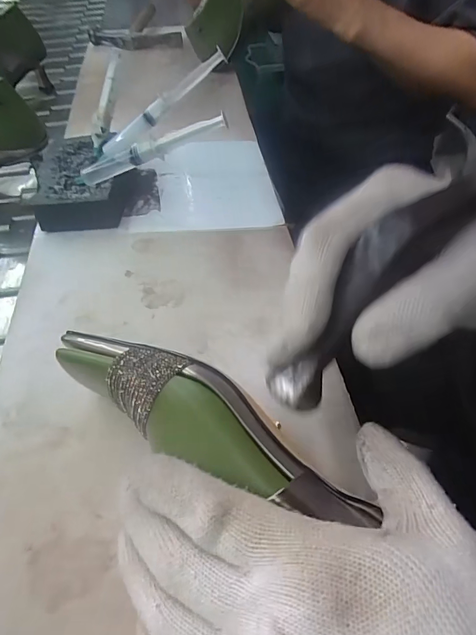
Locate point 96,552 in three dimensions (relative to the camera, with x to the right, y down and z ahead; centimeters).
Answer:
(-7.8, 13.0, 21.5)

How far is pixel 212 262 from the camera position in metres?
0.35

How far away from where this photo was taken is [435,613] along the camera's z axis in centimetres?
12.5

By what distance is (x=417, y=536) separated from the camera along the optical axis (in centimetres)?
14.8

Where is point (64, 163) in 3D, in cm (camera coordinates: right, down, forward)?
(-18.3, -16.2, 41.0)

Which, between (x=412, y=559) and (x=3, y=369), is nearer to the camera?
(x=412, y=559)

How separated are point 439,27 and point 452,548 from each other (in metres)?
0.65

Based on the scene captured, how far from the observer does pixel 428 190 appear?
0.590ft

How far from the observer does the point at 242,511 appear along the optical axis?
15.4 cm

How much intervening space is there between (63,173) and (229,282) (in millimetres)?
213

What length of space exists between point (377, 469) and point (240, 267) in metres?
0.22

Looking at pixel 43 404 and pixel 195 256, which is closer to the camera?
pixel 43 404

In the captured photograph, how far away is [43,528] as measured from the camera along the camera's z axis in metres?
0.22

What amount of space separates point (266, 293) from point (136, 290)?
0.11m

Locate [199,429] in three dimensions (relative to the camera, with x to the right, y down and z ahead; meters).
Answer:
(-0.019, 0.053, 0.185)

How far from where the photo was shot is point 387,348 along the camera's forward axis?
6.22 inches

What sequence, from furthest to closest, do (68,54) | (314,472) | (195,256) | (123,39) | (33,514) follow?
(68,54) > (123,39) > (195,256) > (33,514) > (314,472)

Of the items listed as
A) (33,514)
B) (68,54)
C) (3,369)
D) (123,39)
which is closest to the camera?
(33,514)

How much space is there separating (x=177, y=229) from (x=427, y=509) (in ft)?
1.04

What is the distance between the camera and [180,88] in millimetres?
364

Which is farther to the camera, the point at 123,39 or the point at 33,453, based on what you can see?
the point at 123,39

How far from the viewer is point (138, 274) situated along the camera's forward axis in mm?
348

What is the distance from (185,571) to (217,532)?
21 millimetres
